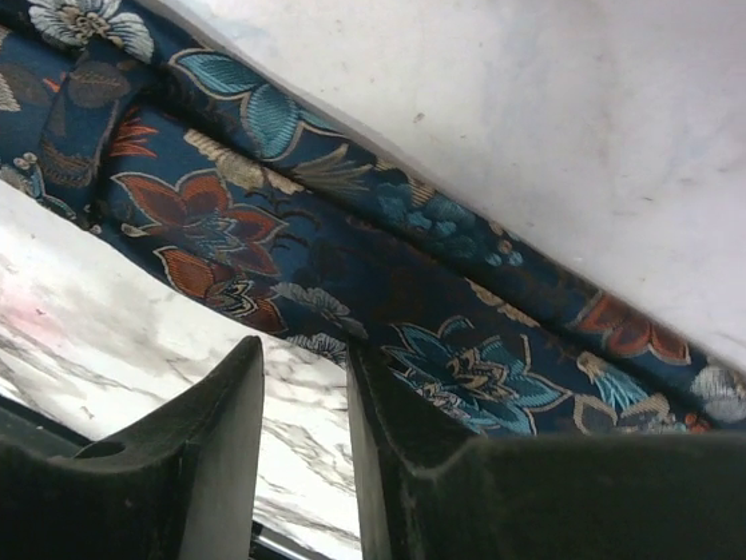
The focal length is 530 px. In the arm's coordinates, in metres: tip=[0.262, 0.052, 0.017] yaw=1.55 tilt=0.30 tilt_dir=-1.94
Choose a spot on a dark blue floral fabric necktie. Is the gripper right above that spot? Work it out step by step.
Dark blue floral fabric necktie: at (133, 127)
Spot straight below the gripper: (311, 328)
Gap right in the image: about -0.030 m
Gap up in the image: about 0.067 m
Image right, in the arm's axes = (cos(yaw), sin(yaw)) = (cos(1.55), sin(1.55)) = (0.021, 1.000)
Image up, in the arm's axes = (-sin(yaw), cos(yaw)) = (-1.000, 0.021)
Move = gap right * image right + gap up * image up = -0.030 * (0.021, 1.000) + 0.067 * (-1.000, 0.021) = (-0.068, -0.029) m
New position = tip + move = (0.262, 0.052) + (-0.068, -0.029) = (0.194, 0.023) m
Length of the move = sqrt((-0.068)^2 + (-0.029)^2) = 0.074 m
Lined up (within 0.02 m)? 0.074 >= 0.02, so no
